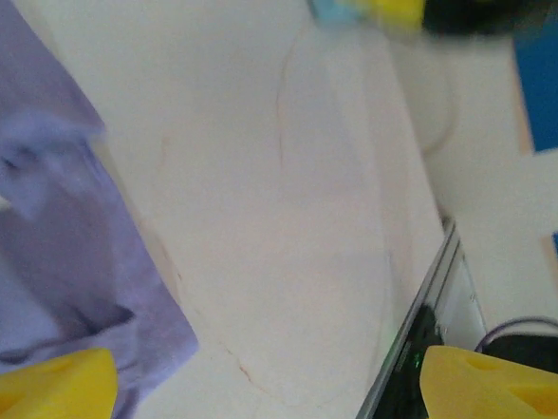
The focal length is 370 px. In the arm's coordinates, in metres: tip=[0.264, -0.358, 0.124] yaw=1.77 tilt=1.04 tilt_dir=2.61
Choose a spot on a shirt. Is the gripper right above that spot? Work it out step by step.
Shirt: at (34, 238)
Where the gripper would land: (87, 349)
Error right in the image ≈ -0.028 m
Error up in the image ≈ 0.045 m
Image right, in the arm's axes = (cos(yaw), sin(yaw)) = (cos(1.77), sin(1.77)) = (-0.198, 0.980)
Image up, in the arm's axes = (-sin(yaw), cos(yaw)) = (-0.980, -0.198)
Move = error right * image right + error up * image up = -0.028 * (-0.198, 0.980) + 0.045 * (-0.980, -0.198) = (-0.039, -0.036) m
Goal = tip + move = (0.264, -0.358) + (-0.039, -0.036) = (0.225, -0.394) m
Distance to move = sqrt((-0.039)^2 + (-0.036)^2) = 0.053 m
Lined up (within 0.02 m)? 0.053 >= 0.02, so no
